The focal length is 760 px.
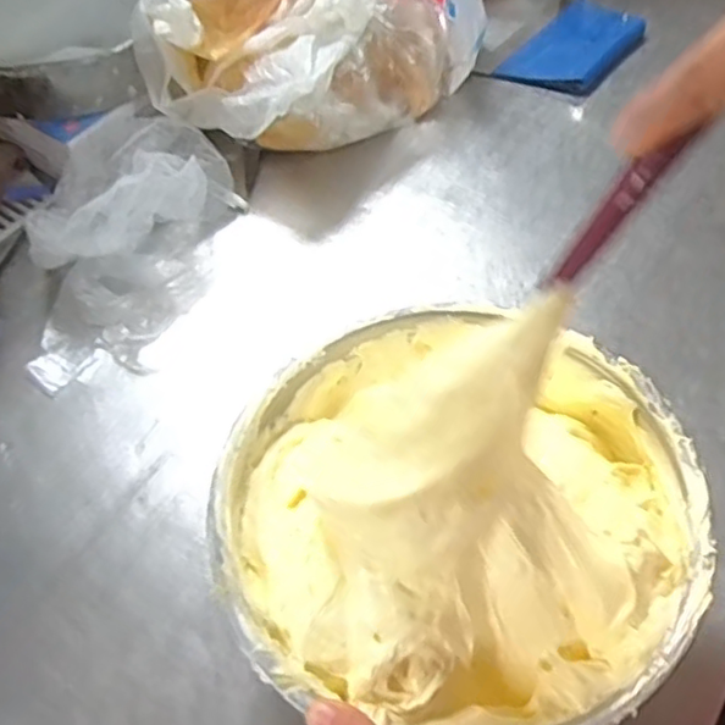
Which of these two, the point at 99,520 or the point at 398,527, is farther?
the point at 99,520

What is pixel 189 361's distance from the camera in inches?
23.87

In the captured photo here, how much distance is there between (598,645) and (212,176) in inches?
20.13

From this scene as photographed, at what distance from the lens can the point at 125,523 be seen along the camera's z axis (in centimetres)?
53.2

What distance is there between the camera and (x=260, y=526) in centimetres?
42.7

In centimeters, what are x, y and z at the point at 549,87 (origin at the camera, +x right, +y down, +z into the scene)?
(19.2, -28.2, 77.9)

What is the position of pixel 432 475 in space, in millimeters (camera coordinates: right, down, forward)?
(32, 51, 346)

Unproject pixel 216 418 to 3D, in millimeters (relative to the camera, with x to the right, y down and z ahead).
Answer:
(-111, 42, 578)

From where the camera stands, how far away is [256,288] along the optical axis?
0.654 meters

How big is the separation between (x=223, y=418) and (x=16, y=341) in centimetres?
19.4

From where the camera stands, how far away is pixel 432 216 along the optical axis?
0.684 m

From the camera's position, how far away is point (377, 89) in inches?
28.37

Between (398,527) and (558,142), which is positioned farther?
(558,142)

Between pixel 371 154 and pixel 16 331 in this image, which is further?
pixel 371 154

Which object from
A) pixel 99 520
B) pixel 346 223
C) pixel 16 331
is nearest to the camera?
pixel 99 520

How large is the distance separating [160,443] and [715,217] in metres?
0.505

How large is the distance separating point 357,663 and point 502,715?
7.3 centimetres

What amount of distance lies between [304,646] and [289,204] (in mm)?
447

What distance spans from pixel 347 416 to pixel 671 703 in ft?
0.853

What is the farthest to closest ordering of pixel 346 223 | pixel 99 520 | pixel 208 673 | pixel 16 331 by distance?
pixel 346 223, pixel 16 331, pixel 99 520, pixel 208 673

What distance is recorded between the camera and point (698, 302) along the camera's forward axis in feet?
2.038

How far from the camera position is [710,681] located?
45.8 centimetres

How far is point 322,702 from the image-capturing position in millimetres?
356
